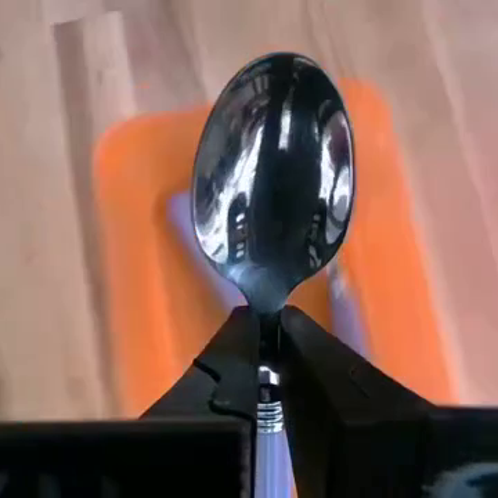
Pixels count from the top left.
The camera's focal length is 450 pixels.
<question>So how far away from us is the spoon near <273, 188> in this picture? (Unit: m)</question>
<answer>It's 0.096 m away.</answer>
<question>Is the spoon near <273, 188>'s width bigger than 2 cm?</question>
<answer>yes</answer>
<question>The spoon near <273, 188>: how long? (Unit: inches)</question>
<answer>About 2.5 in, I think.</answer>
